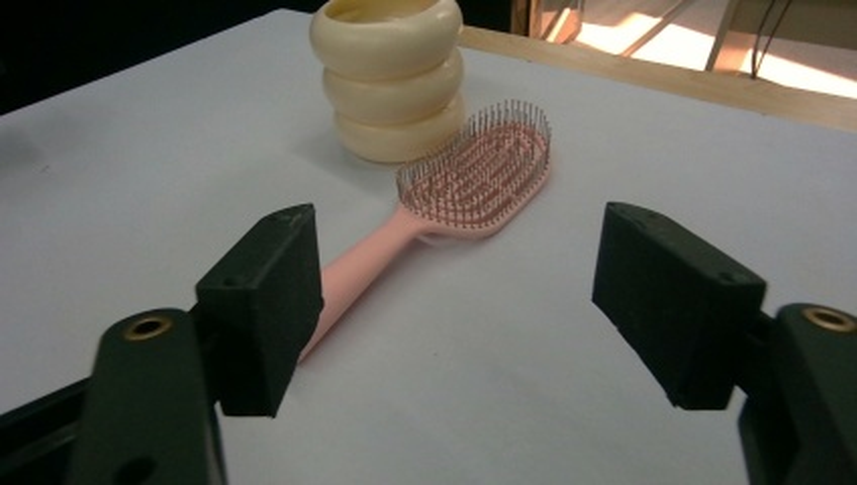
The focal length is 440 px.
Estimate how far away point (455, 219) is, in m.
0.261
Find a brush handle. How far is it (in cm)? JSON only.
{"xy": [352, 271], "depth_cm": 22.6}
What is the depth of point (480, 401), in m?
0.195
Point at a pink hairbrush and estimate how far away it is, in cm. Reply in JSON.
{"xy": [467, 186], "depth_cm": 28.5}
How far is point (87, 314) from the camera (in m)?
0.253
